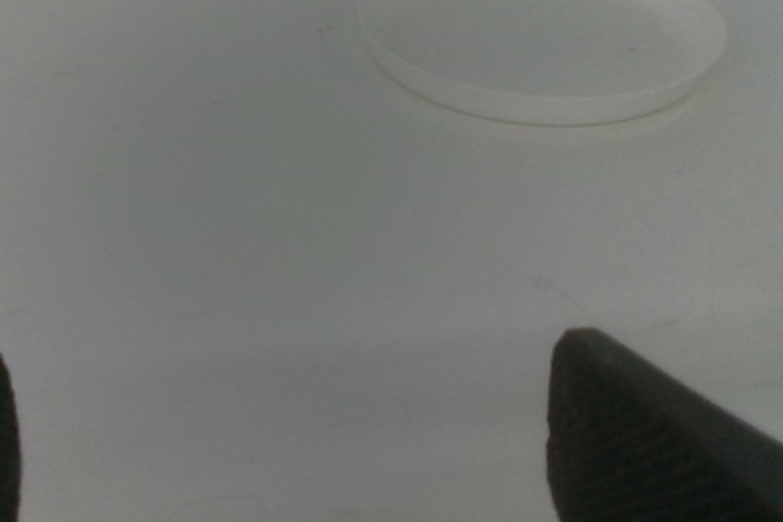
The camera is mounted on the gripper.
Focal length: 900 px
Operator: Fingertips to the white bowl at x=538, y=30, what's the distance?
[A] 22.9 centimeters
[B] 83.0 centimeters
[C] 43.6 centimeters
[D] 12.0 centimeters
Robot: C
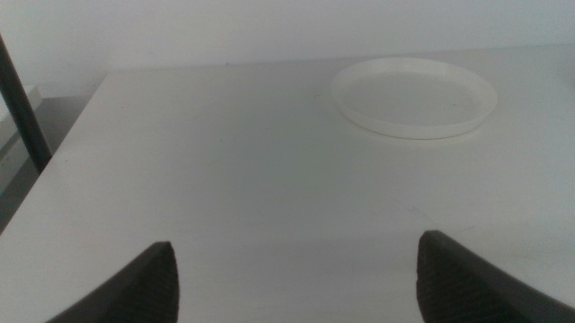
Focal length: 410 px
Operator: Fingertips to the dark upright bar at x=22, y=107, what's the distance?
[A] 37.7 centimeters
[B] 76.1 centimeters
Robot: A
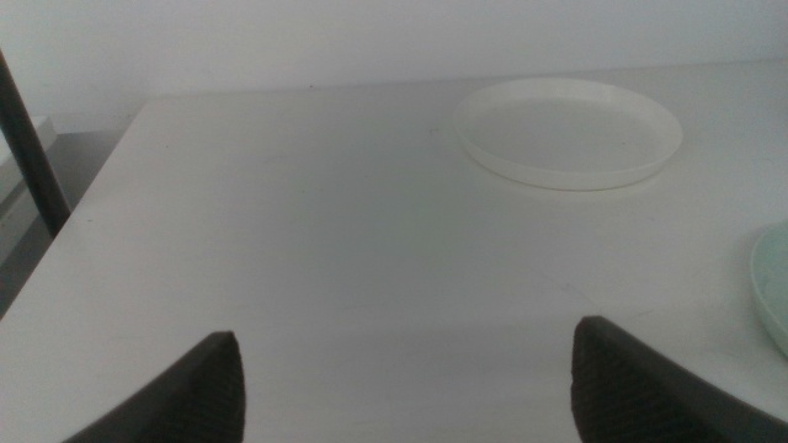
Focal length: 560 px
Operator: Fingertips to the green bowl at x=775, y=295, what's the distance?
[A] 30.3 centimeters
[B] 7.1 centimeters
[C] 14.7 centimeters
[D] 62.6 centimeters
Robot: A
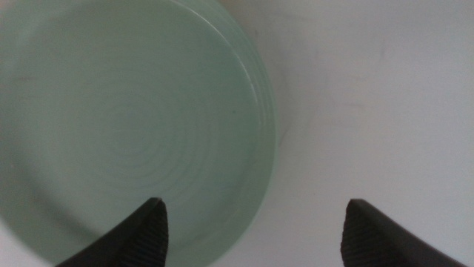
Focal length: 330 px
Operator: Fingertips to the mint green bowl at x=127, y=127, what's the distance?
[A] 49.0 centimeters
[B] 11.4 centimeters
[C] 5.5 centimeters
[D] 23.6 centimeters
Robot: B
